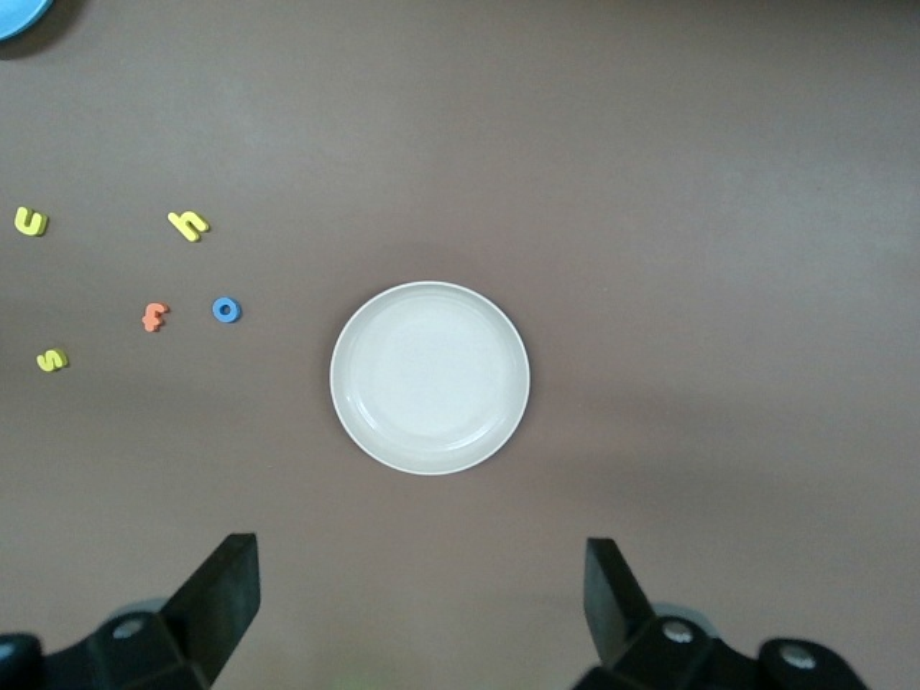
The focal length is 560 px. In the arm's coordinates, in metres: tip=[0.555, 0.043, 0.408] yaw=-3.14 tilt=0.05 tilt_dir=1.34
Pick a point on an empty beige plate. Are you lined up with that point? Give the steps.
Empty beige plate: at (429, 378)
Going straight down, the gripper lands at: (453, 340)
Error right in the image ≈ -0.026 m
Error up in the image ≈ -0.040 m
Image right, in the arm's axes = (cos(yaw), sin(yaw)) = (cos(-3.14), sin(-3.14)) = (-1.000, -0.002)
Image up, in the arm's axes = (-sin(yaw), cos(yaw)) = (0.002, -1.000)
Move = error right × image right + error up × image up = -0.026 × (-1.000, -0.002) + (-0.040) × (0.002, -1.000) = (0.026, 0.040) m
New position = tip + move = (0.555, 0.043) + (0.026, 0.040) = (0.581, 0.083) m
Length of the move = √(0.026² + 0.040²) = 0.048 m
Lined up (within 0.02 m)? 0.048 ≥ 0.02, so no
